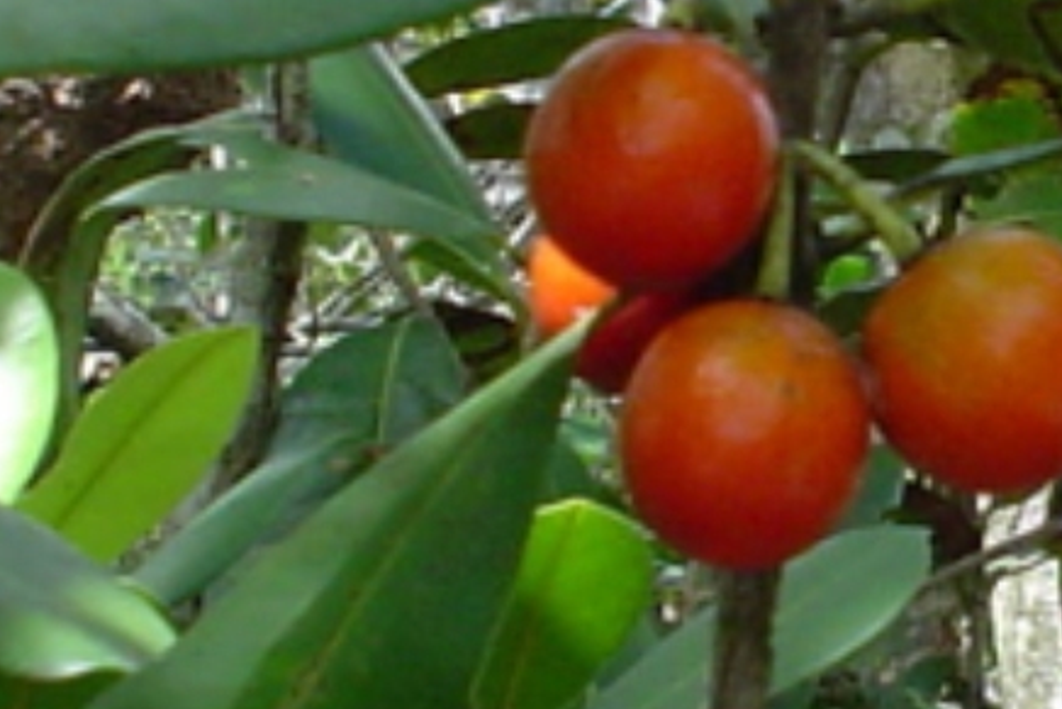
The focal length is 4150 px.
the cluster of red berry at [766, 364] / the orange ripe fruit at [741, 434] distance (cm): 0.8
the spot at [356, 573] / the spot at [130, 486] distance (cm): 11.9
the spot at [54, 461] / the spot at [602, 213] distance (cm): 13.8
